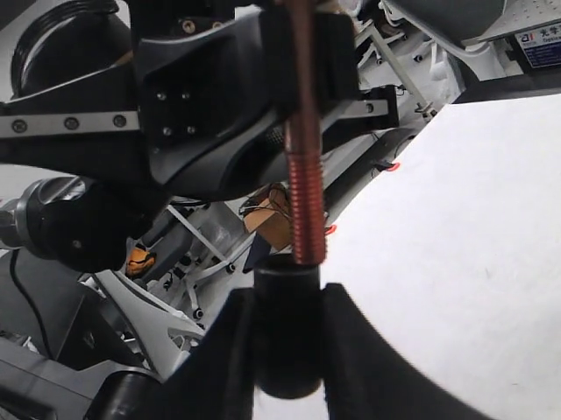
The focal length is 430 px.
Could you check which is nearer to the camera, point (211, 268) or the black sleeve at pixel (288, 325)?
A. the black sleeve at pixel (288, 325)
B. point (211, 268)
A.
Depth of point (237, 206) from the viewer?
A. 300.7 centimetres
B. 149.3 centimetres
A.
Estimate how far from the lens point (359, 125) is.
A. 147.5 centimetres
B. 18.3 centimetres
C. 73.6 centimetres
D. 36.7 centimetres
B.
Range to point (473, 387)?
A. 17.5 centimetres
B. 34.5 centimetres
B.
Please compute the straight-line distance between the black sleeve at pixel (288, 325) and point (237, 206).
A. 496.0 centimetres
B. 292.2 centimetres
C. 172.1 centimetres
B.
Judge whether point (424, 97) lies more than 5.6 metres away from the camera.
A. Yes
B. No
B.
